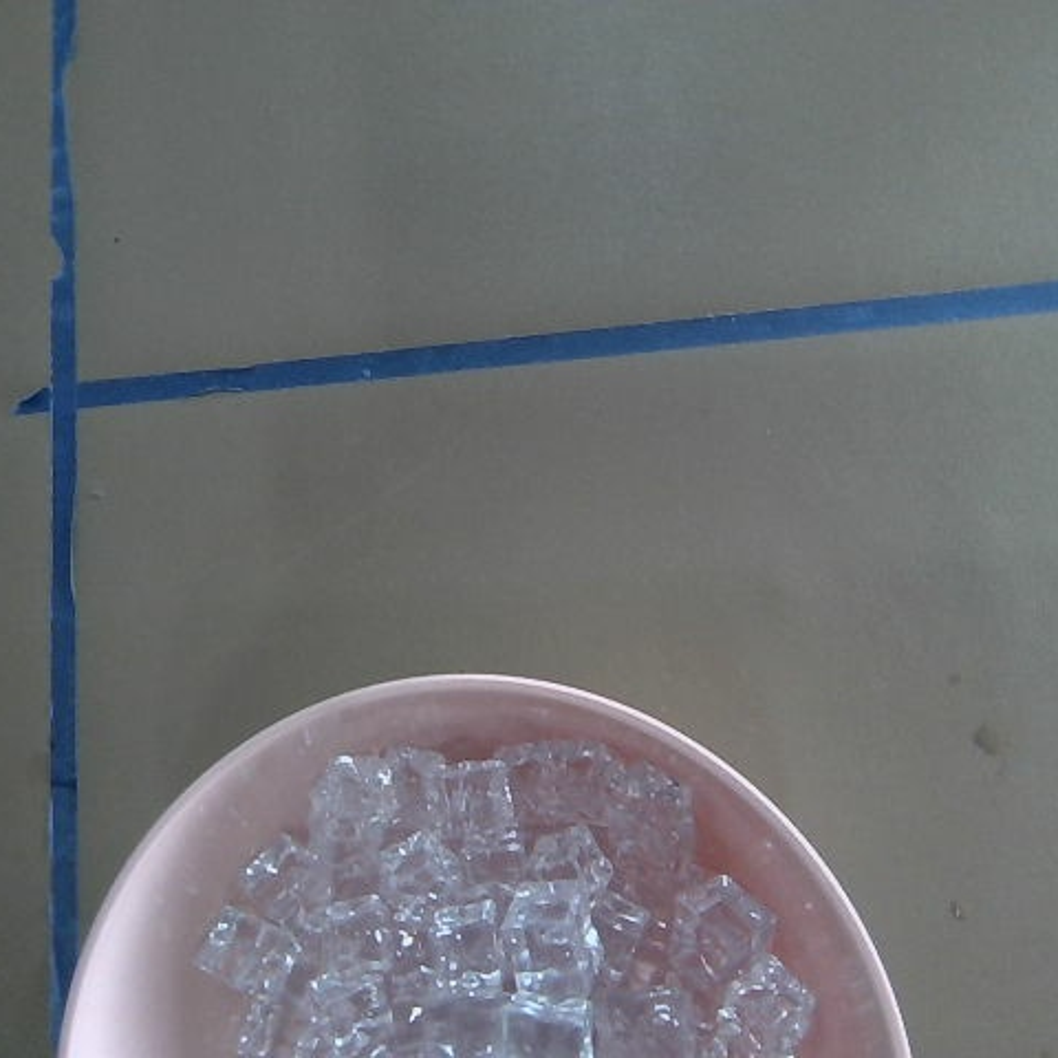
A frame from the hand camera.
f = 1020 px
> Which way should someone move the bowl at (142, 1003) so it appears centred left-to-right in the photo, with the camera unchanged?
right
> When the ice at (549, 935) is moved to the bowl at (142, 1003), does it go right or left in the photo?
left
> Is the width of the ice shorter than 1 centimeter? Return a boolean.
false
